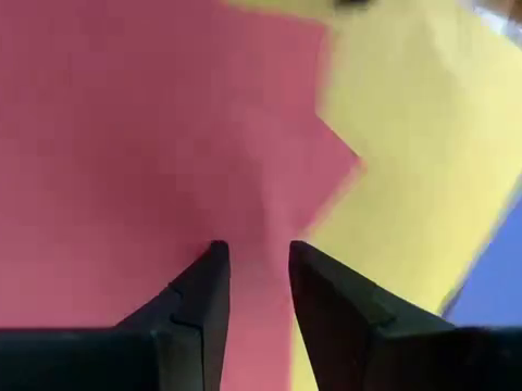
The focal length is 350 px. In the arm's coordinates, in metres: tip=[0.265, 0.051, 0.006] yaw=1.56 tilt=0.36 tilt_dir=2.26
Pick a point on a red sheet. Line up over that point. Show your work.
Red sheet: pixel (260, 212)
Spot straight below the gripper: (255, 254)
Offset right in the image ~ 0.002 m
Offset up in the image ~ 0.014 m
Image right, in the arm's axes = (cos(yaw), sin(yaw)) = (cos(1.56), sin(1.56)) = (0.011, 1.000)
Image up, in the arm's axes = (-sin(yaw), cos(yaw)) = (-1.000, 0.011)
Move = offset right * image right + offset up * image up = 0.002 * (0.011, 1.000) + 0.014 * (-1.000, 0.011) = (-0.014, 0.002) m
Target = tip + move = (0.265, 0.051) + (-0.014, 0.002) = (0.251, 0.053) m
Distance to move = sqrt((-0.014)**2 + 0.002**2) = 0.014 m
Lined up before moving (within 0.02 m)? 0.014 < 0.02, so yes
